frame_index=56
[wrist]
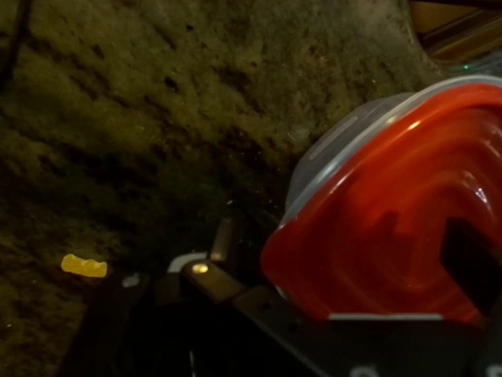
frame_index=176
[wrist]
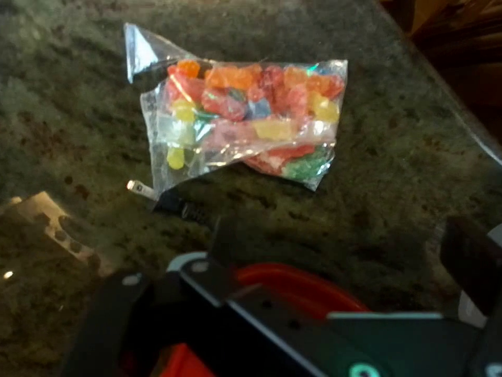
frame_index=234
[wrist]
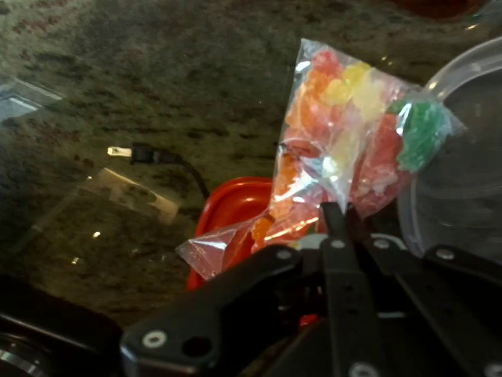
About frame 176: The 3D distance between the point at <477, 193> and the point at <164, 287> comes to 250 mm.
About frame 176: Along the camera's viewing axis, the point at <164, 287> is 115 mm out.
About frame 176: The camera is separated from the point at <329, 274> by 288 mm.
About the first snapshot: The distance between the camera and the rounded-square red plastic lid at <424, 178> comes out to 193 mm.
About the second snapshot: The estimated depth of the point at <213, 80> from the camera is 231 mm.
